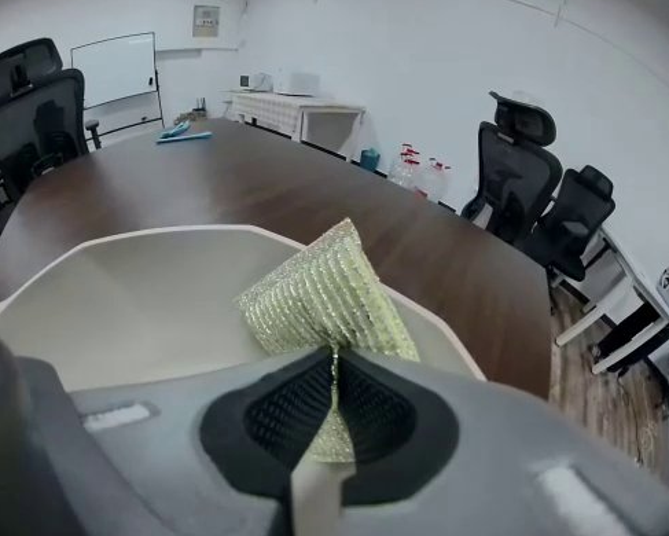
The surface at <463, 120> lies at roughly 153 cm from the camera.
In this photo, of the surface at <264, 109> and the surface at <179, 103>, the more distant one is the surface at <179, 103>.
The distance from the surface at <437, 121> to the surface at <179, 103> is 398 cm.
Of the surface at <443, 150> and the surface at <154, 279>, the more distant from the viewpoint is the surface at <443, 150>.
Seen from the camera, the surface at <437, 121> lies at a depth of 167 cm.
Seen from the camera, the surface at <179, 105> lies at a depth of 242 cm.
